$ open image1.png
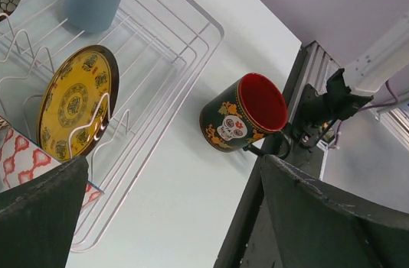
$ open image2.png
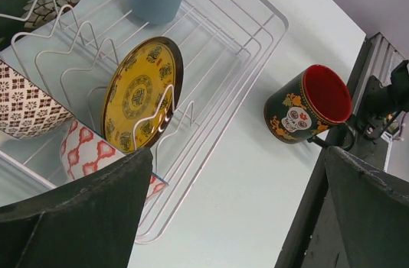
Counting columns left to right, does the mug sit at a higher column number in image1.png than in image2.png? no
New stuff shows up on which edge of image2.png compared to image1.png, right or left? left
